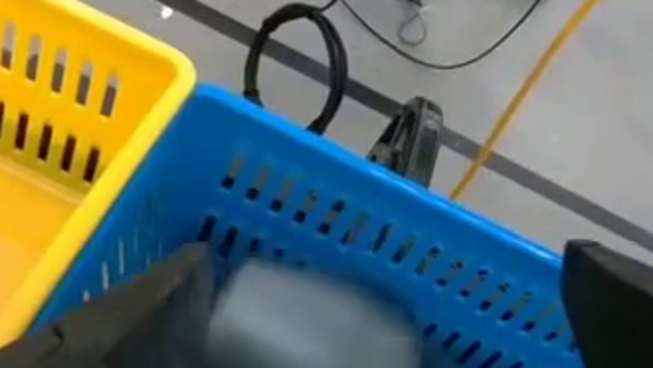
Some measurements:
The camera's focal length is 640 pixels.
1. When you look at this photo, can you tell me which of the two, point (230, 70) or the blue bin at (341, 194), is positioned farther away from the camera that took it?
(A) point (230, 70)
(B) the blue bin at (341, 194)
(A)
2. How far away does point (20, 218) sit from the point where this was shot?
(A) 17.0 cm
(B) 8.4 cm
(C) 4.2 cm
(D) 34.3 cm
(A)
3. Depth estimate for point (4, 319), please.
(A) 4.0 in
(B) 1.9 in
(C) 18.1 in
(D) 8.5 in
(A)
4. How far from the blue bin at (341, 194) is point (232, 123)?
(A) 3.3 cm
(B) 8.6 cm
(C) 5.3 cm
(A)
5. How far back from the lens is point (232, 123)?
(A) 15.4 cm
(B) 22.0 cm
(A)
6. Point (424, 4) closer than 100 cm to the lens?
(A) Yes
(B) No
(B)
